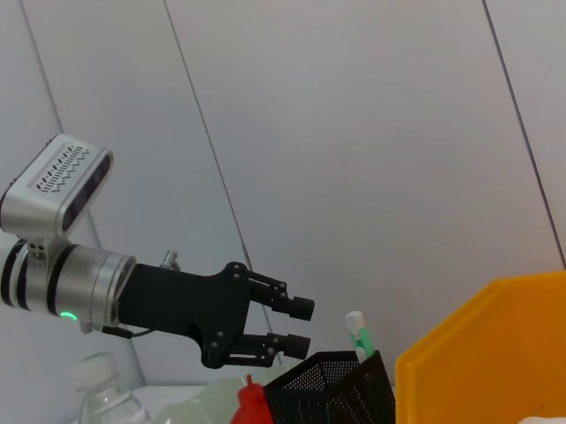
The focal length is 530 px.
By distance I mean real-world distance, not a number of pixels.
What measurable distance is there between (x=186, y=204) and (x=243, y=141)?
0.17 metres

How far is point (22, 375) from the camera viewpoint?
0.90 meters

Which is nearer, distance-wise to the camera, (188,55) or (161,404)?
(188,55)

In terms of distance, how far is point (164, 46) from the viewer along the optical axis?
771 millimetres

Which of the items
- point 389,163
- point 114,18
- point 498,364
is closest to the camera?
point 498,364

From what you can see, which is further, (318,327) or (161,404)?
(161,404)

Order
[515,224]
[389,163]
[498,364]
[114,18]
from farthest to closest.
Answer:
[114,18], [389,163], [515,224], [498,364]

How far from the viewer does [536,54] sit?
1.527ft

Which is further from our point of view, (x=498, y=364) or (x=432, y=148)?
(x=432, y=148)

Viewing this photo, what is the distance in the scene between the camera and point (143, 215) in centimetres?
90.5

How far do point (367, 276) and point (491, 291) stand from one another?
0.583 feet

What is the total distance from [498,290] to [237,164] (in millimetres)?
382

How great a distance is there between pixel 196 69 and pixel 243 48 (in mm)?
94

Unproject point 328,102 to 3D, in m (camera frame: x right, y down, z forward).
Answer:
(0.045, -0.127, 0.611)

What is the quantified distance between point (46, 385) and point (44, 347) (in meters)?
0.06

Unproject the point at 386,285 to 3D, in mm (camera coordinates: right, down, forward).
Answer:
(111, 84, 615)

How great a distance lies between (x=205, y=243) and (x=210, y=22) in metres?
0.32

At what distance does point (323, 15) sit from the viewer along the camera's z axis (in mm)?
591

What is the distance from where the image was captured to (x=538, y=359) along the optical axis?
0.47m

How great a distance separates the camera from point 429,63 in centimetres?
52.7

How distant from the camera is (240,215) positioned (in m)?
0.75

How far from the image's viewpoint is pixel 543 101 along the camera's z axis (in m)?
0.47

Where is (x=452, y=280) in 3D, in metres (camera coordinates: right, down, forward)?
(0.171, 0.071, 0.562)
